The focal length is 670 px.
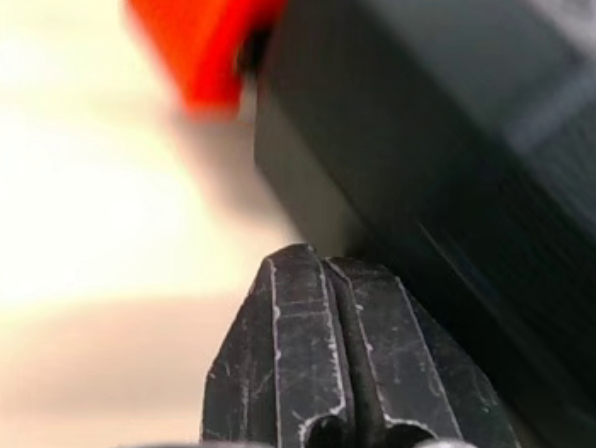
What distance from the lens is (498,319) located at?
8.4 cm

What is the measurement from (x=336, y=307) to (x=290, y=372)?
0.02 m

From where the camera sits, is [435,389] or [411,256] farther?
[411,256]

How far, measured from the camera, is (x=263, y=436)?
2.41 inches

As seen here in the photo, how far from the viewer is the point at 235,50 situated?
104mm

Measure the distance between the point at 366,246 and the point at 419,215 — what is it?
0.01 m

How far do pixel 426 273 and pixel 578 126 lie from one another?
0.03m

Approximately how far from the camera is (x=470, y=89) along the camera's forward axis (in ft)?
0.27

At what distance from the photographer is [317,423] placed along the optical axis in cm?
6.2

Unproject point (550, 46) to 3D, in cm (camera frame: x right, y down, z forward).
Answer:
(3.0, -2.1, 8.3)

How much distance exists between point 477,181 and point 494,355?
0.02 metres

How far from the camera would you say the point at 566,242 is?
0.08 m

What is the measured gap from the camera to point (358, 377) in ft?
0.23

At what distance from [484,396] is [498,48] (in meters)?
0.04

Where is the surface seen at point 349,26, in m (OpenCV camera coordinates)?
(0.007, -0.026, 0.090)

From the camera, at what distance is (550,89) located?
82 mm

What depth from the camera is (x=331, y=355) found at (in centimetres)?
7.0

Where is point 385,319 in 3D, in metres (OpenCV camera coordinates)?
(0.010, 0.011, 0.079)
